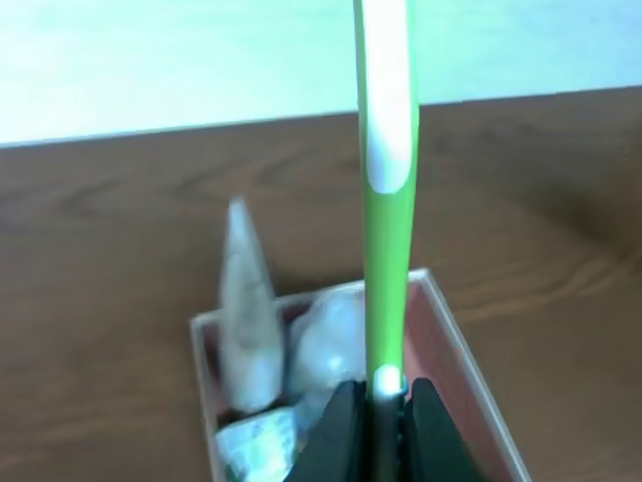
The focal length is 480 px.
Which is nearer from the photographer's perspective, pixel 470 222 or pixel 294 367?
pixel 294 367

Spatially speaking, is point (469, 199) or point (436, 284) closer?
point (436, 284)

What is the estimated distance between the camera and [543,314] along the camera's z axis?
48.8 cm

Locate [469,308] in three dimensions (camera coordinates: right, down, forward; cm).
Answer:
(15.6, 7.1, 48.5)

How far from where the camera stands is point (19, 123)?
1.773 ft

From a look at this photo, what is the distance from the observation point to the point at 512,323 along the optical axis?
1.571 ft

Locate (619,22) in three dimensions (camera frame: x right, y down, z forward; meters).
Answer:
(0.450, -0.330, 0.662)

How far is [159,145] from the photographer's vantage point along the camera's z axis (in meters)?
0.58

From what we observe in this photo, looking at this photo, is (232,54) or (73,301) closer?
(73,301)

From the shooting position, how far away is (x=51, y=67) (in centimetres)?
50.0

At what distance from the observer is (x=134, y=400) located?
0.40m

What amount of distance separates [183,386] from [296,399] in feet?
0.35

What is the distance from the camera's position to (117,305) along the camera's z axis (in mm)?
453

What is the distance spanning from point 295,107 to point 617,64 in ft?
1.82

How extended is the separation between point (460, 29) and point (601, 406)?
0.48 meters

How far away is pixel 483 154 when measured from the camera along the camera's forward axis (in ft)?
2.10

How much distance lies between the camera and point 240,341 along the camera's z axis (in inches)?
11.31

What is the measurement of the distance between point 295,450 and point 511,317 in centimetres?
26.2

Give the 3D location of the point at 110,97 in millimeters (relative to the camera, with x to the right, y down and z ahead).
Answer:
(-229, -158, 544)

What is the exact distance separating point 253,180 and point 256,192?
0.02 meters

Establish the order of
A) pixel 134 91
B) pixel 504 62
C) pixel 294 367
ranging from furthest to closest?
1. pixel 504 62
2. pixel 134 91
3. pixel 294 367

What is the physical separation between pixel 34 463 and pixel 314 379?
22.6cm

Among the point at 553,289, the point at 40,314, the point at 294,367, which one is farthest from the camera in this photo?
the point at 553,289
